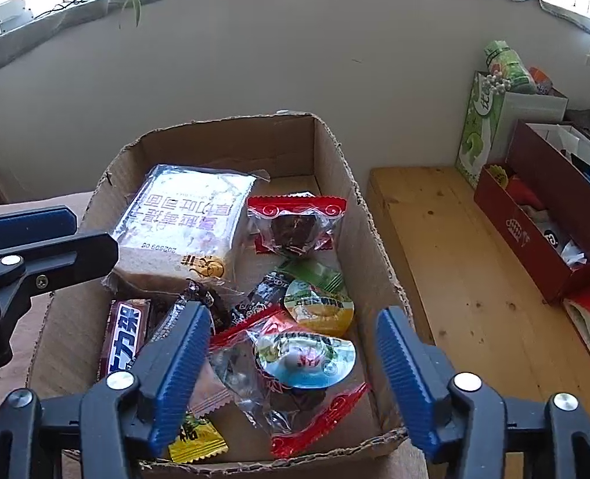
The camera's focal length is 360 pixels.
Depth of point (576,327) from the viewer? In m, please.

0.451 meters

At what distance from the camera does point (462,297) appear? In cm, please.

52.9 centimeters

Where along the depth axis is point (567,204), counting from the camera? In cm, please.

48.4 centimeters

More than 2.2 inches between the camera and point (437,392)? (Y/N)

Y

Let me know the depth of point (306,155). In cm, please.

31.5 centimeters

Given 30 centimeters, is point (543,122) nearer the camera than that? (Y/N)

N

